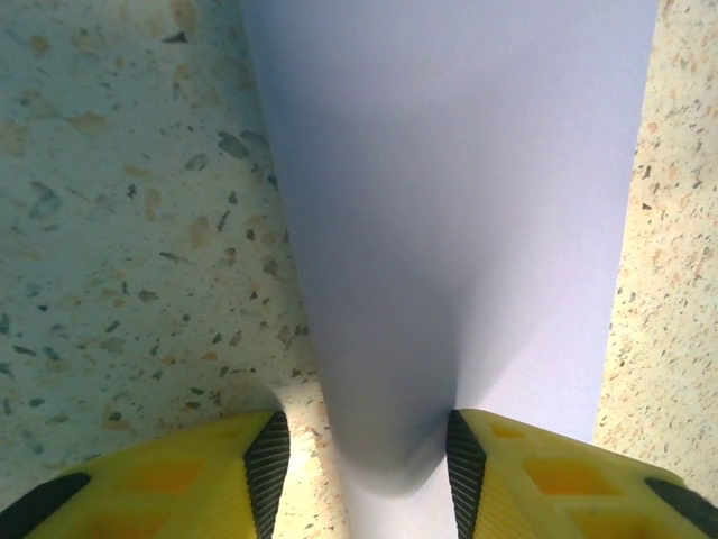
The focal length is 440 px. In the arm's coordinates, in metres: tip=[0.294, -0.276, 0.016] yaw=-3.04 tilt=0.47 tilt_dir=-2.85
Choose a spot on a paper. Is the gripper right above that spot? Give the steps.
Paper: pixel (452, 137)
Where the gripper would land: (355, 415)
Gap right in the picture ≈ 0.021 m
Gap up in the picture ≈ 0.059 m
Picture right, in the arm's axes = (cos(yaw), sin(yaw)) = (cos(-3.04), sin(-3.04)) = (-0.995, -0.101)
Picture up, in the arm's axes = (-sin(yaw), cos(yaw)) = (0.101, -0.995)
Move = gap right × picture right + gap up × picture up = 0.021 × (-0.995, -0.101) + 0.059 × (0.101, -0.995) = (-0.015, -0.061) m
New position = tip + move = (0.294, -0.276) + (-0.015, -0.061) = (0.279, -0.337) m
Distance to move = √((-0.015)² + (-0.061)²) = 0.063 m
Lined up (within 0.02 m)? 0.063 ≥ 0.02, so no
